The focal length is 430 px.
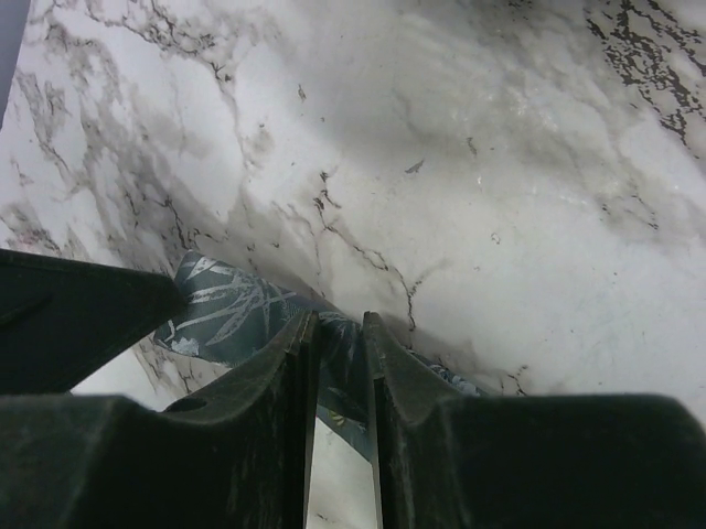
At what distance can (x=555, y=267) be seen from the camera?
121 millimetres

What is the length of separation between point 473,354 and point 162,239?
0.158 m

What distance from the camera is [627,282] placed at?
0.369 ft

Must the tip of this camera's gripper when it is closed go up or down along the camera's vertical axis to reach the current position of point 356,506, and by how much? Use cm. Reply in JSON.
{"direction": "down", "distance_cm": 7.2}

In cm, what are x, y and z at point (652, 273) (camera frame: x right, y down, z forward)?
(7.6, 0.2, 10.9)

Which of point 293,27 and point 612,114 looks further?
point 293,27

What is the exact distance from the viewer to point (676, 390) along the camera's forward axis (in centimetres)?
10.9

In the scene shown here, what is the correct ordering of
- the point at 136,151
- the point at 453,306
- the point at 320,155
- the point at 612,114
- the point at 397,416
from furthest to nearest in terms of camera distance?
1. the point at 136,151
2. the point at 320,155
3. the point at 453,306
4. the point at 612,114
5. the point at 397,416

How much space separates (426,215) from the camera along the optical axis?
5.51 inches

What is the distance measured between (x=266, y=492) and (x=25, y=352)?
8.0 centimetres

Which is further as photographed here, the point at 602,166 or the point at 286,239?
the point at 286,239

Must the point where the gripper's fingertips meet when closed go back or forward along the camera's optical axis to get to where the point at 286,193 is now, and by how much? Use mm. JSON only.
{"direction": "forward", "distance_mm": 20}

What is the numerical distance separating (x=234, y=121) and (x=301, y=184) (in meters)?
0.045

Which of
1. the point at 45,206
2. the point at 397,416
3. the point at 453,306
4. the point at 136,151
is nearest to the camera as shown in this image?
the point at 397,416

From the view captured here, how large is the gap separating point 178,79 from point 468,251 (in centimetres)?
15.6

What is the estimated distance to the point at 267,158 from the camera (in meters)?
0.173

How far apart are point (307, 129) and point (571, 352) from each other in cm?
11.7

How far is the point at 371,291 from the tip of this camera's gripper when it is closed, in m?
0.016

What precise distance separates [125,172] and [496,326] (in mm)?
200

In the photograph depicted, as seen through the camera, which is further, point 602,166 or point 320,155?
point 320,155

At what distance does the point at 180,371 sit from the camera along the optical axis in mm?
213

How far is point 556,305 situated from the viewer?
122 millimetres

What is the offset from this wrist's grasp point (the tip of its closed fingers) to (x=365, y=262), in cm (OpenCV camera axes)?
(0.9, -2.1, 0.4)

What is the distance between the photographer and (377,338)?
11.5 centimetres

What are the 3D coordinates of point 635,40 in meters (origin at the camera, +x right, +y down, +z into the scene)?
(0.070, -0.057, 0.107)

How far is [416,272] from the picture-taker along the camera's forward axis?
5.65 inches

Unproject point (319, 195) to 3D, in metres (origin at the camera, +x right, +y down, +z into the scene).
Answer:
(-0.014, -0.027, 0.161)
